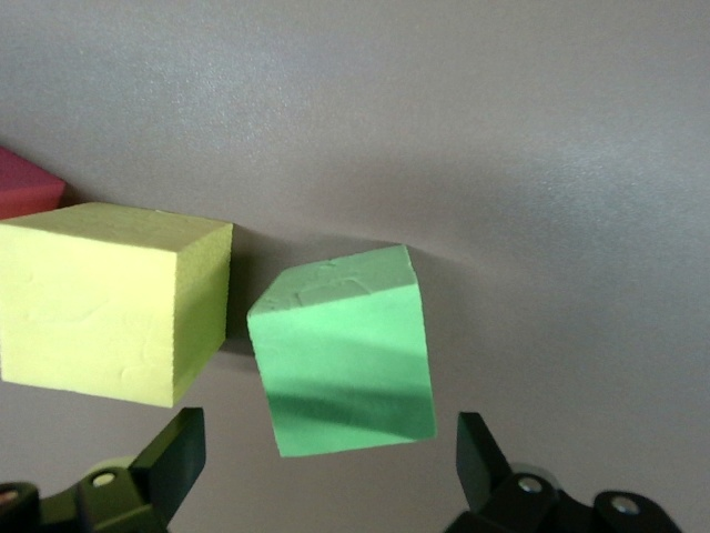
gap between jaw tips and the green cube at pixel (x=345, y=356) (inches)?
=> 1.4
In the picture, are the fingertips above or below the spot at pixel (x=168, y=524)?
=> above
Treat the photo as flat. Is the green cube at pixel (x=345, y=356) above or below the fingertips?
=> above
